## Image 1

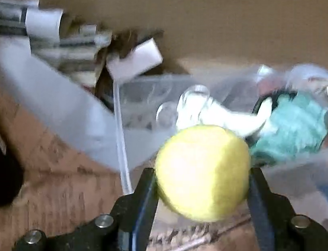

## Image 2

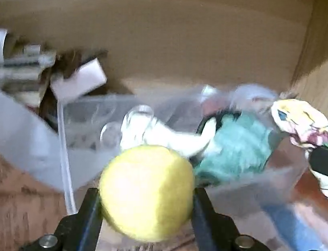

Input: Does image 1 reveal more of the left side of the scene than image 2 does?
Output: Yes
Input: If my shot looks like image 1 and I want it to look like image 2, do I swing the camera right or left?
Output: Right
